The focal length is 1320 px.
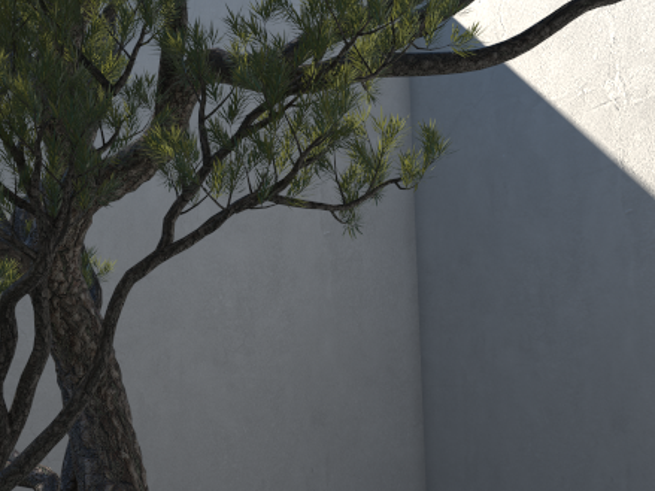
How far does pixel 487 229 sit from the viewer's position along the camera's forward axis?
20.1 ft

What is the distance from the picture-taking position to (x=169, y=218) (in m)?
1.72

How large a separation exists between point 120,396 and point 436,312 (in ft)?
13.6

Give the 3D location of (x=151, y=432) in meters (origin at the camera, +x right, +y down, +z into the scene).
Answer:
(-0.76, 0.81, 5.64)

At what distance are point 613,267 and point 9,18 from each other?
411cm

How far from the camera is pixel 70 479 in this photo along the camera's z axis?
242cm

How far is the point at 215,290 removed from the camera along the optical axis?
5870 millimetres

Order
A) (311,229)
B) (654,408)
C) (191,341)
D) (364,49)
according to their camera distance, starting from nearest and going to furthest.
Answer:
(364,49) < (654,408) < (191,341) < (311,229)

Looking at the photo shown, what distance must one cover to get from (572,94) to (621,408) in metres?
1.33

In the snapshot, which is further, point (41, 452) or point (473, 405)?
point (473, 405)

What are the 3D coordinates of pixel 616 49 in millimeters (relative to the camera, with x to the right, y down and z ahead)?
(1164, -786, 5515)

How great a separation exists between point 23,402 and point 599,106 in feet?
13.6

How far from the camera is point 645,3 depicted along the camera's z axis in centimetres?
540

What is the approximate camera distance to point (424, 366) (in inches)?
256

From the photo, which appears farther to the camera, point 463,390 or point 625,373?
point 463,390

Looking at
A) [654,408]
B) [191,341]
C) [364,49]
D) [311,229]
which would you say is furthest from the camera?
[311,229]

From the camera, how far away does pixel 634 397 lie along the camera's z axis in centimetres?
545

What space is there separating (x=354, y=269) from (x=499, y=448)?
42.3 inches

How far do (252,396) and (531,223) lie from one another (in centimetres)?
146

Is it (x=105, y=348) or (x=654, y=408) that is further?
(x=654, y=408)

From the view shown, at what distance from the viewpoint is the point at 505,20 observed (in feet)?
19.8

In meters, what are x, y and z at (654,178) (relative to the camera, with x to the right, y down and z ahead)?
(1.28, -0.26, 5.37)

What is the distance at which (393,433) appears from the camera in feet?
21.0
